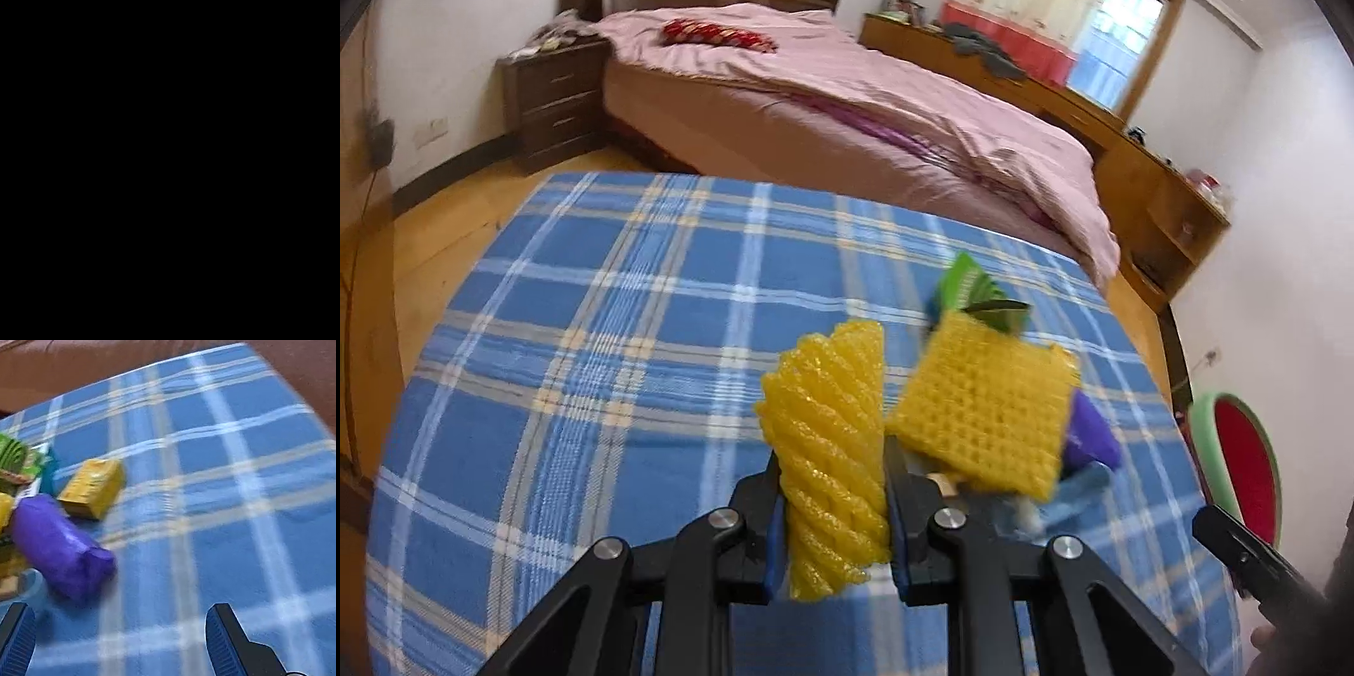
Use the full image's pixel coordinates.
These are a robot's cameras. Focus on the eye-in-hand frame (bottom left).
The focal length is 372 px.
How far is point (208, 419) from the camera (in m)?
0.270
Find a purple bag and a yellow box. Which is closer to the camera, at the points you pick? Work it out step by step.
Purple bag: at (63, 545), depth ≈ 18.8 cm
Yellow box: at (93, 479), depth ≈ 23.9 cm
Compare the depths: 18.8 < 23.9
Answer: purple bag
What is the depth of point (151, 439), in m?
0.276
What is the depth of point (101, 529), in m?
0.227
